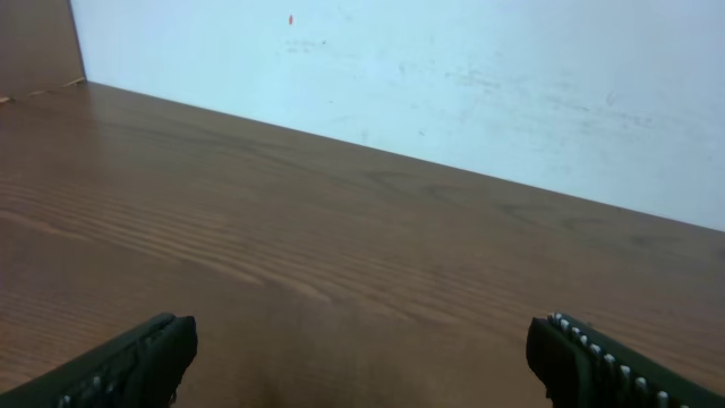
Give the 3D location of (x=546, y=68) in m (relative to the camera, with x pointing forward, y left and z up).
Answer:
(0.511, -0.252, 0.190)

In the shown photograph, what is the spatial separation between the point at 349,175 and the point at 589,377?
44.9cm

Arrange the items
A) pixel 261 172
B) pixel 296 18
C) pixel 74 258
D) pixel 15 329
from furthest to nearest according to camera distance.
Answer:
pixel 296 18 > pixel 261 172 > pixel 74 258 > pixel 15 329

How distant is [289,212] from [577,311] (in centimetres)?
31.7

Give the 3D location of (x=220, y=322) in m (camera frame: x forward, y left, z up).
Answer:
(0.279, 0.111, -0.090)

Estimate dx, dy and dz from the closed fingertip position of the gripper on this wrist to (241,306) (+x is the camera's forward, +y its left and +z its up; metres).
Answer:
(0.199, 0.099, -0.048)

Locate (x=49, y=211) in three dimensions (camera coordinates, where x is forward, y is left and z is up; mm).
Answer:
(342, 299, -7)

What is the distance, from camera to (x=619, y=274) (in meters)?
0.435

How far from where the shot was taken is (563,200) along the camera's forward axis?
0.581 m

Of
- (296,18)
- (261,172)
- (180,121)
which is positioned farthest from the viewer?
(180,121)

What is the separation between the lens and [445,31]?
504mm

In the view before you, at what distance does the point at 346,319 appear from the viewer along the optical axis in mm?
304

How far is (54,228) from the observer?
326 mm

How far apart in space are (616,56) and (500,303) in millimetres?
388

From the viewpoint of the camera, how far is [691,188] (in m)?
0.569

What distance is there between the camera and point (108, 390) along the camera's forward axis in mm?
68

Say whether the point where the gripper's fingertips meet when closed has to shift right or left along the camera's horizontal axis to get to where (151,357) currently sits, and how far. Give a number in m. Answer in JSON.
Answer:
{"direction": "left", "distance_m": 0.047}

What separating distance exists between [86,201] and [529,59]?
56.3 cm

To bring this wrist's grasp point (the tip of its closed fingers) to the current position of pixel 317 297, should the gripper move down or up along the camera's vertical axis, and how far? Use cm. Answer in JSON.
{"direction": "down", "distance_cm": 4.7}

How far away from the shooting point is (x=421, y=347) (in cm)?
29.4

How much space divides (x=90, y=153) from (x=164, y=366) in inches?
18.25

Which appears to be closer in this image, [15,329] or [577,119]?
[15,329]

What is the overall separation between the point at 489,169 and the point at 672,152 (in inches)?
10.42

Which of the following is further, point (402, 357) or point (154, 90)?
point (154, 90)

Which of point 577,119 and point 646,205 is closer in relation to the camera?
point 577,119

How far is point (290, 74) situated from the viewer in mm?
560

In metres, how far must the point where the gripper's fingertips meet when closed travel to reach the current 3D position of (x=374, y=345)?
0.208
